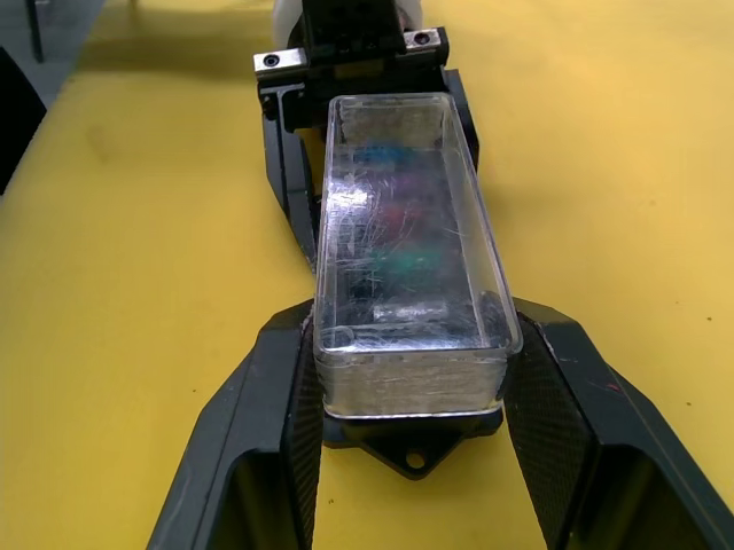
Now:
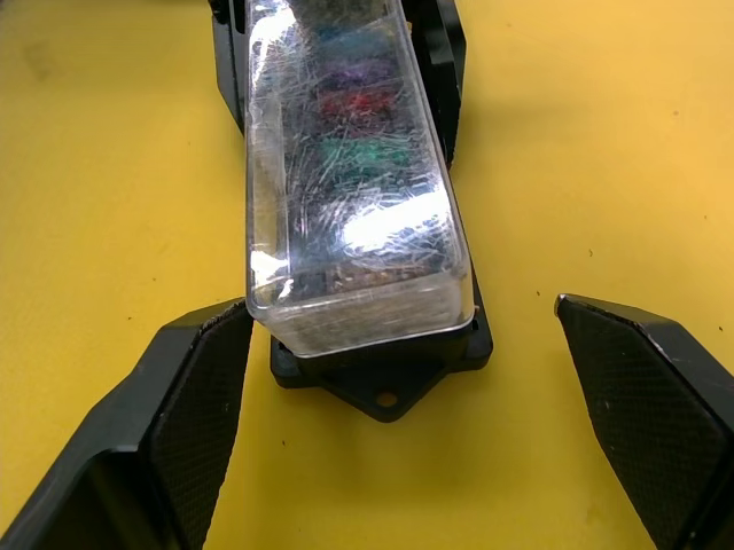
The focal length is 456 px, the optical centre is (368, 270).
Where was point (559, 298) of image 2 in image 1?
moved
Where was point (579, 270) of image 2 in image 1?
hidden
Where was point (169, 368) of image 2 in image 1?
on the gripper
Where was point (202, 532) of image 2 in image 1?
on the gripper
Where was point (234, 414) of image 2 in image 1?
on the gripper
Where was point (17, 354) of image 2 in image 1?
[102, 417]
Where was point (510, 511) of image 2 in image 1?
out of view
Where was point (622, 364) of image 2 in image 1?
on the gripper
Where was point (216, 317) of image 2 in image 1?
on the gripper
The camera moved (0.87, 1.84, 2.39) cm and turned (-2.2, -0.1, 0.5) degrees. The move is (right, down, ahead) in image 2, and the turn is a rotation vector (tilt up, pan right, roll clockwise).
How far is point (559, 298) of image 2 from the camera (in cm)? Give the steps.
In image 1: it moved, so can't triangulate
Depth: about 9.8 cm
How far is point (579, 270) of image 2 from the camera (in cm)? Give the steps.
In image 1: hidden, so can't triangulate
Depth: about 11.8 cm
